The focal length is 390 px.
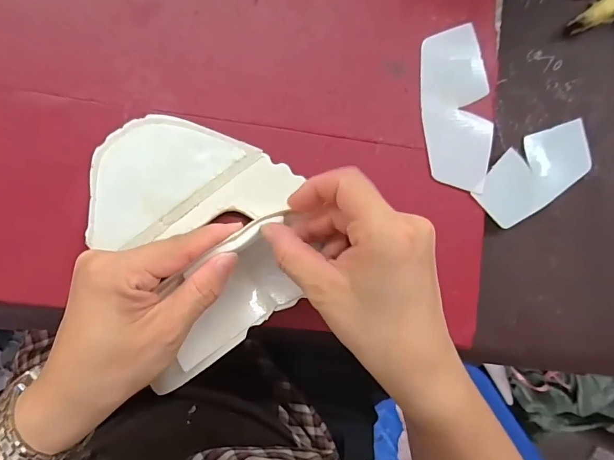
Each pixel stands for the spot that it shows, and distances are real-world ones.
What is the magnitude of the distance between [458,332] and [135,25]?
339mm

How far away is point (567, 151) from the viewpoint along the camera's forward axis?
0.355m

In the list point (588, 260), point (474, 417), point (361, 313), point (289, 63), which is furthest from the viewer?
point (588, 260)

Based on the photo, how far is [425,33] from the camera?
1.048 feet

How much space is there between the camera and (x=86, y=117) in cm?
26.6

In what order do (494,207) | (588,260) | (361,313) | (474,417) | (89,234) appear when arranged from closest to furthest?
(361,313) → (474,417) → (89,234) → (494,207) → (588,260)

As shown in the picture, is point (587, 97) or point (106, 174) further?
point (587, 97)

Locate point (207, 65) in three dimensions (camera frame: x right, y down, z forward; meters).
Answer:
(-0.075, -0.123, 0.284)

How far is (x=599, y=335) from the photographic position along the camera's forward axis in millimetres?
358

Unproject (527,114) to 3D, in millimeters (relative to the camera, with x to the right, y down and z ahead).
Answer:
(195, -103, 356)

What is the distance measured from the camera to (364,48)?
12.12 inches

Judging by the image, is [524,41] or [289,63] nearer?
[289,63]

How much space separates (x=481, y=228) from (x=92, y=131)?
30.6 centimetres

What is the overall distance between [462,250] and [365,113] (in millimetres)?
134

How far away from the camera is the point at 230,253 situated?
22.5 centimetres

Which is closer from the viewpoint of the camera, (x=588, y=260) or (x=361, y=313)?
(x=361, y=313)

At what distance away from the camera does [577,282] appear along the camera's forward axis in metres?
0.355

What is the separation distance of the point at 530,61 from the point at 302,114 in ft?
0.734

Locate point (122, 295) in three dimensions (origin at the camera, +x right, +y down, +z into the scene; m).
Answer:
(-0.091, 0.032, 0.186)

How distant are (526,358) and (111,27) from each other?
1.394 ft

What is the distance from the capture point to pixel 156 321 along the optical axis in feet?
0.641

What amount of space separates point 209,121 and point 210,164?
32 mm

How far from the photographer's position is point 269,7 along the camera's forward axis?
29.4 centimetres
